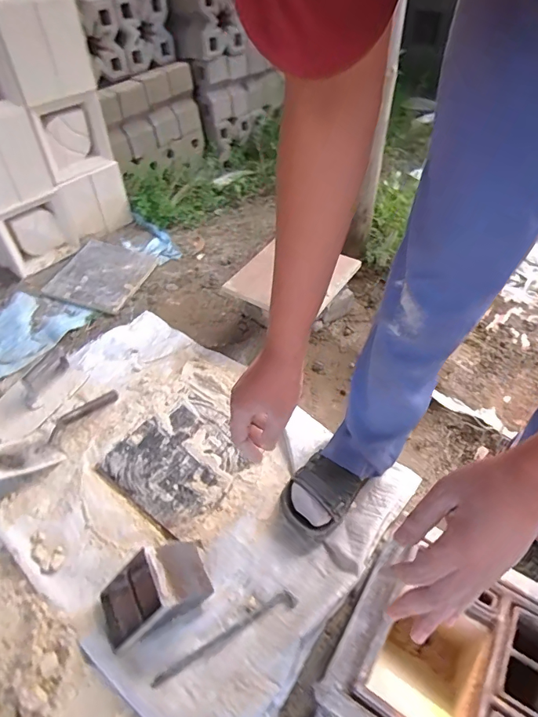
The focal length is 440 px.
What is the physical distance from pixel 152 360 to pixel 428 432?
0.658 metres

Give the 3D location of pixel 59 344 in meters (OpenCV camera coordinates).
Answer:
(-0.531, -0.035, 1.108)

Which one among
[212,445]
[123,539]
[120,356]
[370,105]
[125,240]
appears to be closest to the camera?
[370,105]

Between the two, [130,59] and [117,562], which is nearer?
[117,562]

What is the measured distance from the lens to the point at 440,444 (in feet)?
2.998

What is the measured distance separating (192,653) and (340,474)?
1.191 ft

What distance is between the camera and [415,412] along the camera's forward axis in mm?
731

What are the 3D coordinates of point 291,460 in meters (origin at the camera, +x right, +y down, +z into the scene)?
(0.045, 0.205, 0.876)

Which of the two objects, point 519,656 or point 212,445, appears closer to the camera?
point 519,656

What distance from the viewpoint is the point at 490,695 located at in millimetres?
445

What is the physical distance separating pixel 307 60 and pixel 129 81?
1385 millimetres

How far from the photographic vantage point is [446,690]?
0.500 meters

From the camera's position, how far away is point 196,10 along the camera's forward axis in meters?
1.500

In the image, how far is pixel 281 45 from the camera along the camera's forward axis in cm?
30.5

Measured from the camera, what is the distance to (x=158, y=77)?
147.3 cm

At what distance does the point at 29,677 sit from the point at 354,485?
1.844 feet

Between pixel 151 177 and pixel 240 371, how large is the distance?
90.2cm

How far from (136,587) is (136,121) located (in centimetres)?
138.2

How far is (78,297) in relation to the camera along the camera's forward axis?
122.0cm

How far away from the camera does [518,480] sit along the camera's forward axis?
1.158 ft

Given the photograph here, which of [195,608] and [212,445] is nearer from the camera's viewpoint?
[195,608]

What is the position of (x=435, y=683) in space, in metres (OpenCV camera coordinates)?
(0.194, 0.378, 0.508)

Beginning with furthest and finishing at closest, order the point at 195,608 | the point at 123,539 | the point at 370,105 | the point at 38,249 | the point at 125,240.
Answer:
the point at 125,240 > the point at 38,249 > the point at 123,539 > the point at 195,608 > the point at 370,105
